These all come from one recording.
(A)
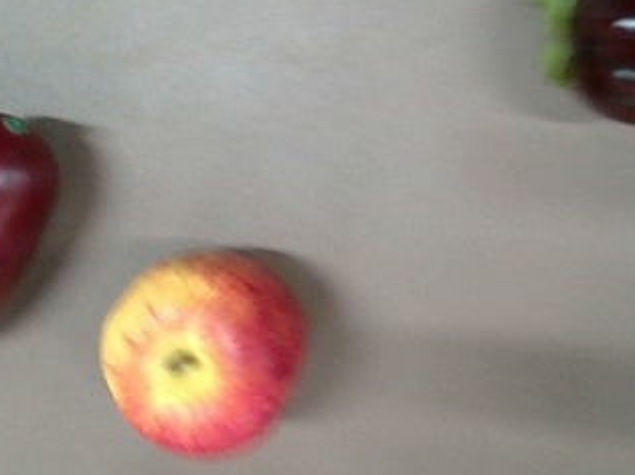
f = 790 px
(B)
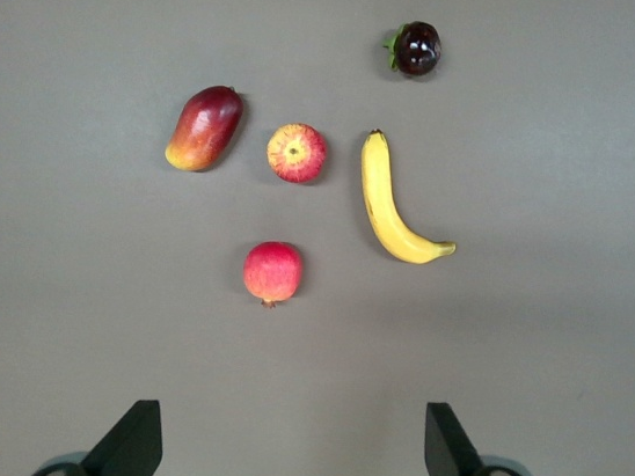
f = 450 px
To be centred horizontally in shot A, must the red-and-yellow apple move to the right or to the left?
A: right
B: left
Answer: A: right
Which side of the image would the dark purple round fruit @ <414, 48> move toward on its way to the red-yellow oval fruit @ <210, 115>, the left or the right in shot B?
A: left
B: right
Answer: A: left
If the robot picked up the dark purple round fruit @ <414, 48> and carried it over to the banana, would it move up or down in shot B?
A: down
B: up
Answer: A: down
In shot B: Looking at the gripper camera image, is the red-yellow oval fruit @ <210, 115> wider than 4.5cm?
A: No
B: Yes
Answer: B: Yes
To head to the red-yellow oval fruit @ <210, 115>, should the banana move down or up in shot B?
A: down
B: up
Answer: B: up
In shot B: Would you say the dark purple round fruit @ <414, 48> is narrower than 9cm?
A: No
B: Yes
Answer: B: Yes
